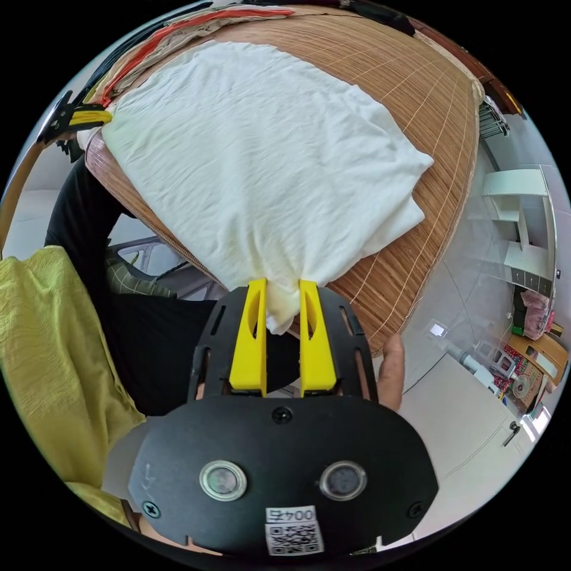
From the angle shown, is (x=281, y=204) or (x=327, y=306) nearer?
(x=327, y=306)

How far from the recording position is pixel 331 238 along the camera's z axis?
165 mm

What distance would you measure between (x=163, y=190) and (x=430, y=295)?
1.34m

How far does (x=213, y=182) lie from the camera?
6.01 inches

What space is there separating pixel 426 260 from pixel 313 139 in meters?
0.25

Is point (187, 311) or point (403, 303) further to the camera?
point (187, 311)

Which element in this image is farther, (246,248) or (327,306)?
(246,248)

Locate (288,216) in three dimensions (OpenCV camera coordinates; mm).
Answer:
(2, -75, 165)

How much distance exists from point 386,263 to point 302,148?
0.19 m

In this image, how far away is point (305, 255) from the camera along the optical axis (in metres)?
0.17

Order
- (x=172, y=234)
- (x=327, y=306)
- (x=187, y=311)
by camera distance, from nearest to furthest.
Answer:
(x=327, y=306) < (x=172, y=234) < (x=187, y=311)

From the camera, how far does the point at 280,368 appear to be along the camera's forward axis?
9.38 inches

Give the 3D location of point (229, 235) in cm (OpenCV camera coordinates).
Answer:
(-5.8, -5.4, 15.7)

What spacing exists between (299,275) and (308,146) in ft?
0.56

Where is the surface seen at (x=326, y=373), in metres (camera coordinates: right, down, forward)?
(0.016, 0.035, 0.062)

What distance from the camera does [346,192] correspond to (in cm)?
17.1

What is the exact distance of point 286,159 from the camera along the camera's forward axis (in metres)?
0.16

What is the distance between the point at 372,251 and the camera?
0.619ft

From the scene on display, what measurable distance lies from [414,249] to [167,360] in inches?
16.41

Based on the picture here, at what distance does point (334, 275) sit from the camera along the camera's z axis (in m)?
0.16

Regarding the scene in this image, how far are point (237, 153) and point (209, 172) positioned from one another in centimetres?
4.2

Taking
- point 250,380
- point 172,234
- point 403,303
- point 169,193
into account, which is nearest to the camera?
point 250,380

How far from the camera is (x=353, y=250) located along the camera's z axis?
0.16m
